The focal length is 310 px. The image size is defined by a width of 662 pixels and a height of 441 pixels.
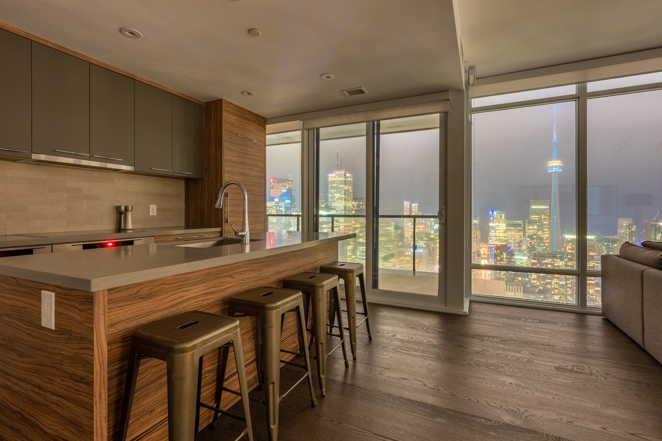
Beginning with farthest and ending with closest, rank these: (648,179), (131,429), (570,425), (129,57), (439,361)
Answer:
(648,179), (129,57), (439,361), (570,425), (131,429)

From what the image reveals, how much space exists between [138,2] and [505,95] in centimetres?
386

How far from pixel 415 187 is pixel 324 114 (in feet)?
5.14

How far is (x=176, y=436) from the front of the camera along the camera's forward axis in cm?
103

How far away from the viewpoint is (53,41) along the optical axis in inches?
102

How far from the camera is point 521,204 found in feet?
12.5

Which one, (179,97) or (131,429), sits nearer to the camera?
(131,429)

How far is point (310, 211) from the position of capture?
448cm

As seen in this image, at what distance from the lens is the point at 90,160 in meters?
2.90

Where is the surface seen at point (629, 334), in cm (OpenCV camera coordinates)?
(261, 99, 270)

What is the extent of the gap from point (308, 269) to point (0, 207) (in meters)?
2.53

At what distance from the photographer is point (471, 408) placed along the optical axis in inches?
70.7

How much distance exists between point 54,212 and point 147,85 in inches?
60.5

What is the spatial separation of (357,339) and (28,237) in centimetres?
283

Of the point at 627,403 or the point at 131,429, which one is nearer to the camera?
the point at 131,429

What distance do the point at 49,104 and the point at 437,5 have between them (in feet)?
10.1

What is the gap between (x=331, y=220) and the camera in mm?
4380

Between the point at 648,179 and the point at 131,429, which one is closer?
the point at 131,429

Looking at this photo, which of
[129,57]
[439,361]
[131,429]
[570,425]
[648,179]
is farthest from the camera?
[648,179]

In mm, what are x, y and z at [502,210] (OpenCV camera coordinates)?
(2159, -125, 3898)

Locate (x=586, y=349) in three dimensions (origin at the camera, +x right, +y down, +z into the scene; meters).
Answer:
(2.09, 1.05, 2.54)

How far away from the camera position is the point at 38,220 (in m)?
2.83

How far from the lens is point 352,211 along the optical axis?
4239 mm
